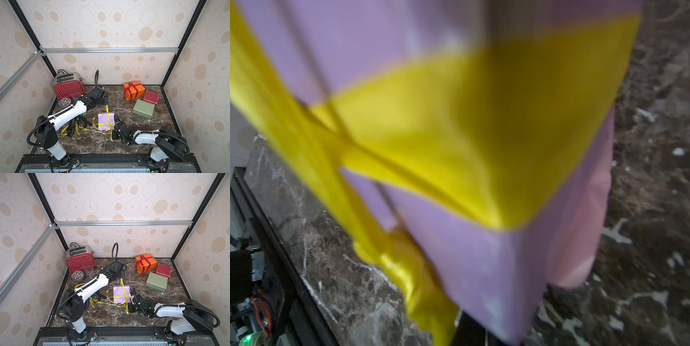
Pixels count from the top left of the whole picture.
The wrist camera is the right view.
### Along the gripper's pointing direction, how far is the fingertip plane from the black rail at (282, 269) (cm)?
10.3 centimetres

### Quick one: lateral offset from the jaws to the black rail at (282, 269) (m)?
left: 0.260 metres

